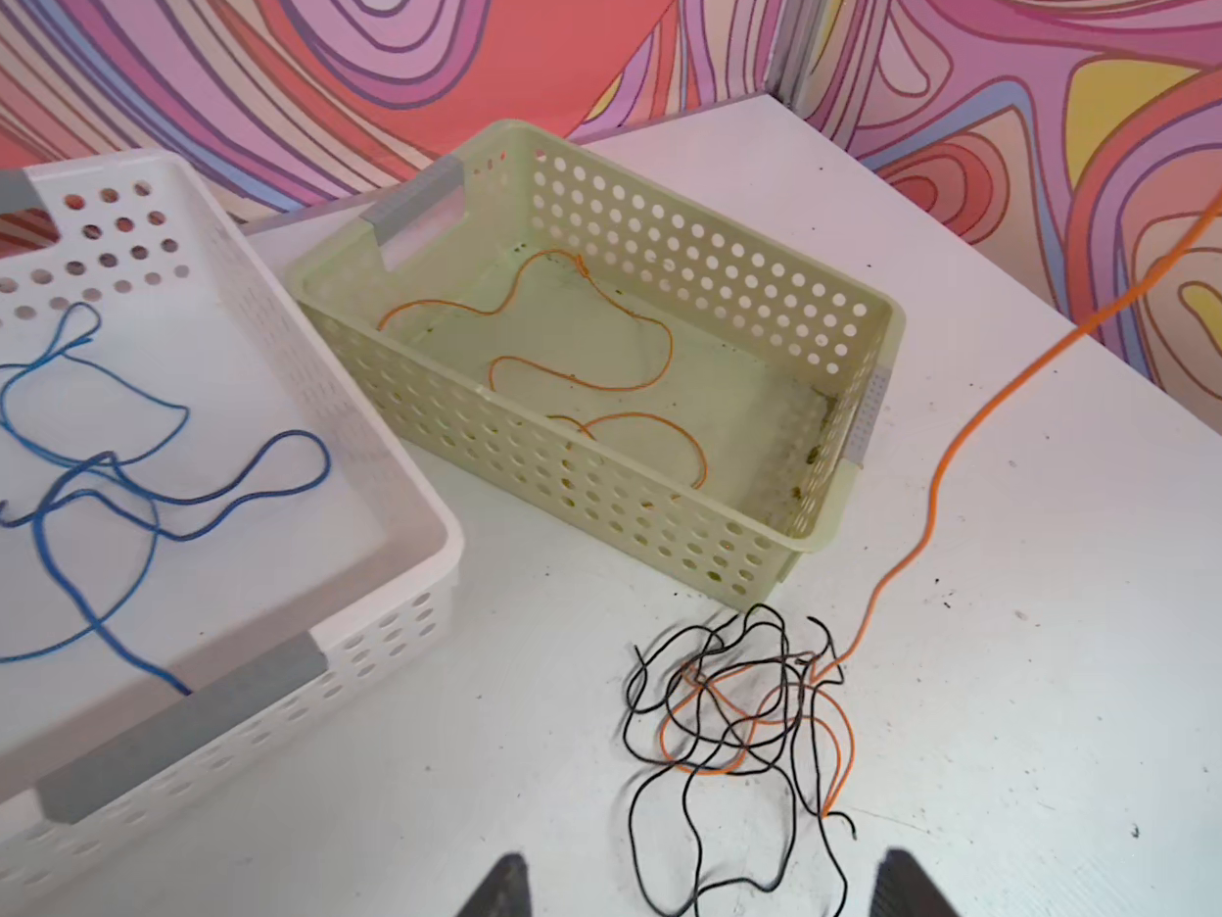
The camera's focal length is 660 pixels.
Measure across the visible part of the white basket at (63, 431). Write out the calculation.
Actual size ≈ 30.4 cm
Endpoints: (27, 172), (122, 840)
Size in the image = √((122 − 27)² + (840 − 172)²) = 675 px
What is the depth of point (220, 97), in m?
0.425
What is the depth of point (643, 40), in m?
0.621
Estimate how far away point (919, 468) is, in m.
0.468
